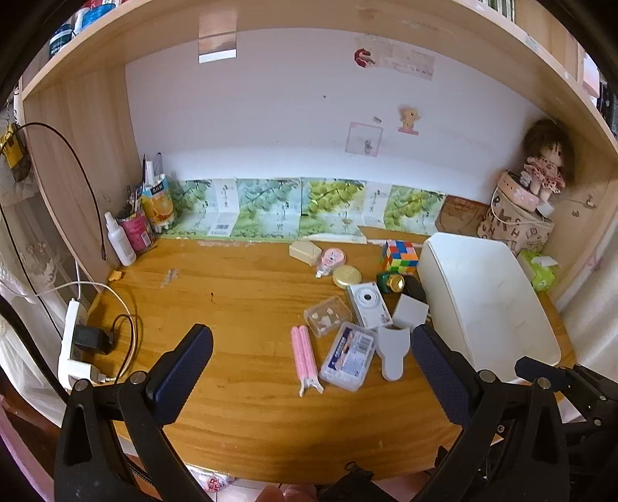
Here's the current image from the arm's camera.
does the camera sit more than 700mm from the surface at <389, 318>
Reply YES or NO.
NO

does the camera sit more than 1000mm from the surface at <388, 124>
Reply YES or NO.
NO

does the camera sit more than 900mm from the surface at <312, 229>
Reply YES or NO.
NO

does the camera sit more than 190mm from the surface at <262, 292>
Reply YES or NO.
YES

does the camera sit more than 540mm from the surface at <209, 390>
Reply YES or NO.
NO

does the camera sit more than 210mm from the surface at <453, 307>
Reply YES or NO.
YES

